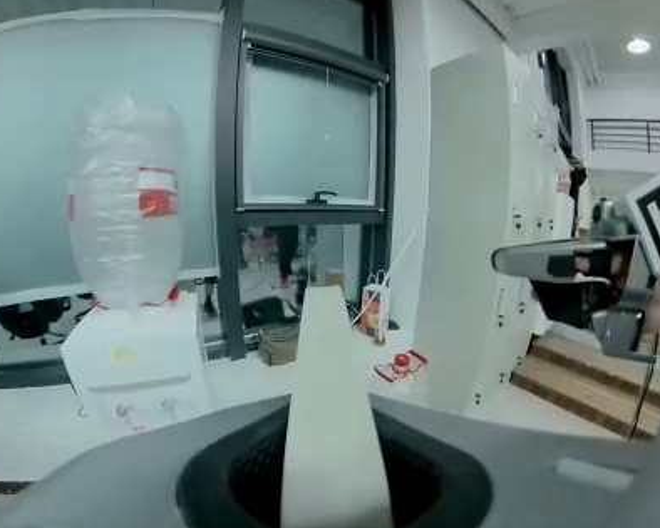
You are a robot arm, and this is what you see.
**Question:** Distance of the spot at pixel (x=175, y=255) from the lens, in cm?
**Answer:** ~54.2 cm

**Question:** Is the spot at pixel (x=317, y=218) more in the foreground than the spot at pixel (x=372, y=277)?
**Answer:** yes

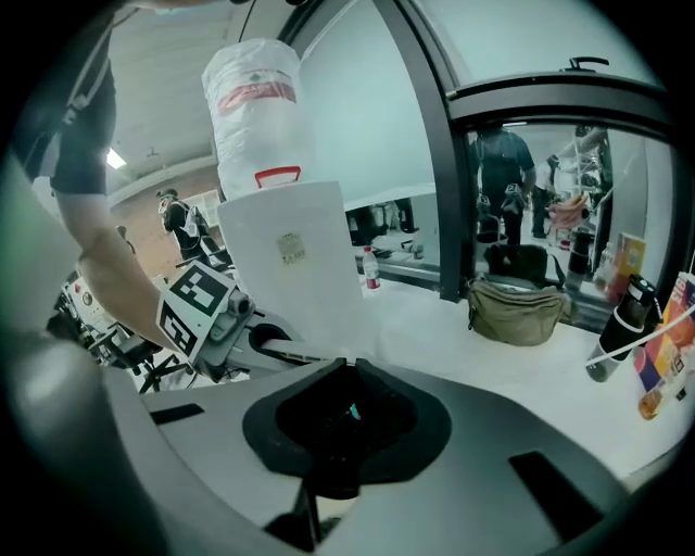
**Question:** Distance of the spot at pixel (x=258, y=263) from the lens, in cm?
**Answer:** ~30.5 cm

**Question:** Is the spot at pixel (x=353, y=272) more in the foreground than the spot at pixel (x=222, y=337)?
**Answer:** no

